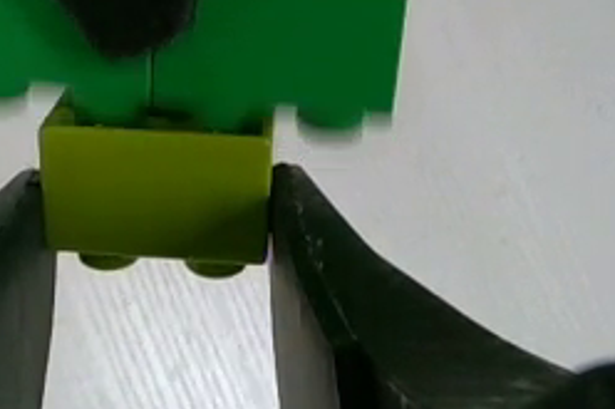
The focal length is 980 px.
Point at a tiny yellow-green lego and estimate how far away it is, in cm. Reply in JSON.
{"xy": [169, 192], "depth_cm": 13.2}
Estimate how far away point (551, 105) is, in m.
0.426
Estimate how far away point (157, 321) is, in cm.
35.0
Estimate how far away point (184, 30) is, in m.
0.121
